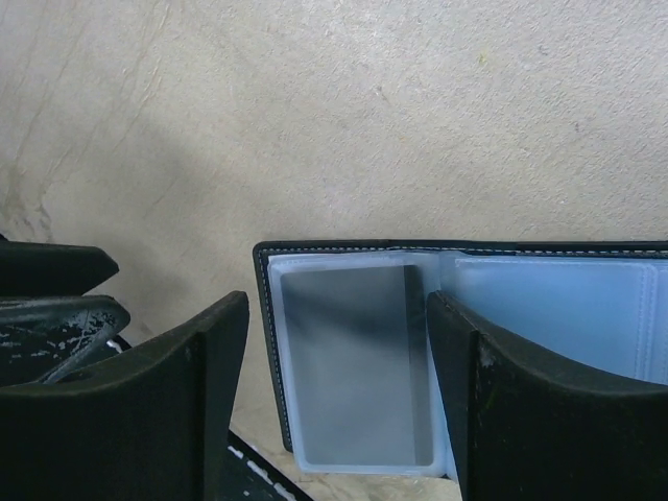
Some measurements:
distance camera the spot at (55, 204)
Answer:
0.22 metres.
distance camera the spot at (399, 30)
Answer:
0.13 metres.
distance camera the spot at (352, 265)
Answer:
0.15 metres.
distance camera the spot at (516, 130)
Answer:
0.13 metres.
